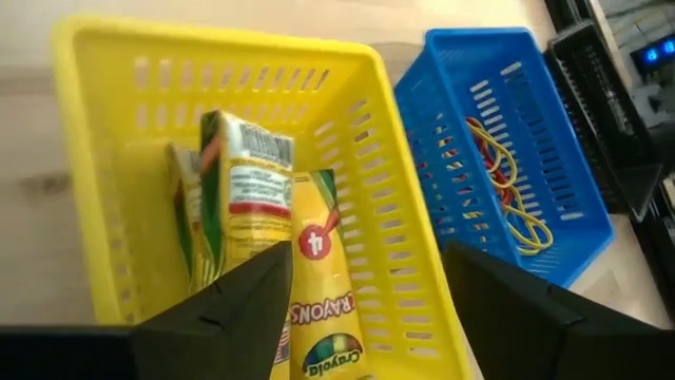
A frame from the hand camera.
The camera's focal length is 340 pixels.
[INFO] the yellow basket @ (392, 211) observed depth: 15.0cm
[INFO] the yellow basket @ (392, 211) sideways correction: right 1.3cm
[INFO] the blue basket @ (496, 95) separation from fingertips: 19.9cm
